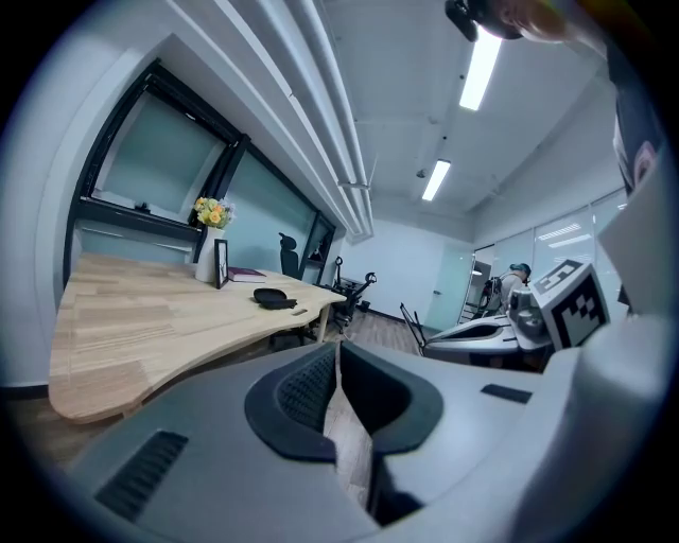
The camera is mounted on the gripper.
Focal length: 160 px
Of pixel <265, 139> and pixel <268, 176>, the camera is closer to pixel <265, 139>.
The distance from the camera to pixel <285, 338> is 6 feet.
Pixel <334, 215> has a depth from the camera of 9 feet.
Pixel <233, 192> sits 4 feet from the camera.
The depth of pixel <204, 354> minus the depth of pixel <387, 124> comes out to -6 feet.
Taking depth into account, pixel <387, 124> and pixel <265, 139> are 7 feet apart.
